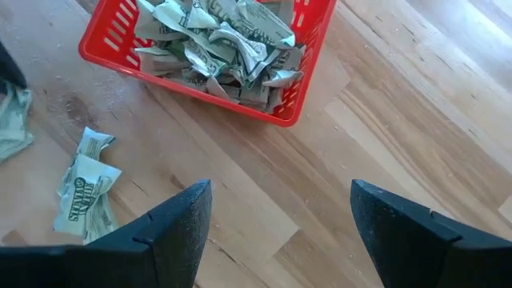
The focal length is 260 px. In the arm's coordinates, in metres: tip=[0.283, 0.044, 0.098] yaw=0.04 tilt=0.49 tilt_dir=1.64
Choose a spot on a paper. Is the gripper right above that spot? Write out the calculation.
Paper: at (17, 138)
Spot straight below the gripper: (273, 183)
Gap right in the image ~ -0.224 m
Gap up in the image ~ 0.039 m
Image right, in the arm's axes = (cos(yaw), sin(yaw)) = (cos(0.04), sin(0.04)) = (0.999, 0.040)
Image up, in the arm's axes = (-sin(yaw), cos(yaw)) = (-0.040, 0.999)
Move = gap right * image right + gap up * image up = -0.224 * (0.999, 0.040) + 0.039 * (-0.040, 0.999) = (-0.225, 0.030) m
Goal = tip + move = (0.283, 0.044) + (-0.225, 0.030) = (0.058, 0.074) m
Distance to move = sqrt((-0.225)**2 + 0.030**2) = 0.227 m
Lined up (within 0.02 m)? 0.227 >= 0.02, so no
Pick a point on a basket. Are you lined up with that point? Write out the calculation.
Basket: at (109, 41)
Spot straight below the gripper: (273, 183)
Gap right in the image ~ -0.121 m
Gap up in the image ~ 0.103 m
Image right, in the arm's axes = (cos(yaw), sin(yaw)) = (cos(0.04), sin(0.04)) = (0.999, 0.040)
Image up, in the arm's axes = (-sin(yaw), cos(yaw)) = (-0.040, 0.999)
Move = gap right * image right + gap up * image up = -0.121 * (0.999, 0.040) + 0.103 * (-0.040, 0.999) = (-0.125, 0.098) m
Goal = tip + move = (0.283, 0.044) + (-0.125, 0.098) = (0.158, 0.142) m
Distance to move = sqrt((-0.125)**2 + 0.098**2) = 0.159 m
Lined up (within 0.02 m)? 0.159 >= 0.02, so no
